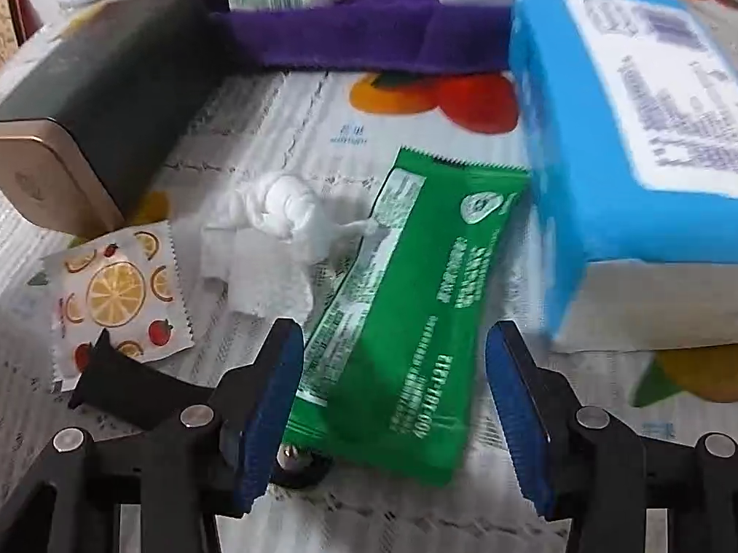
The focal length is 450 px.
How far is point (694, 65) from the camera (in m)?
0.13
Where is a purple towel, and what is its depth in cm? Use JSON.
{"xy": [387, 28], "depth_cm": 20.9}
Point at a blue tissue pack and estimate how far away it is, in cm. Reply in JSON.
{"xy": [682, 234], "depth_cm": 8.9}
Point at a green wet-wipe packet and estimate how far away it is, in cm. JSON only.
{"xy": [387, 382], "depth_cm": 12.3}
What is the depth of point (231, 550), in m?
0.10
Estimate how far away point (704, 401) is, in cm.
11.2
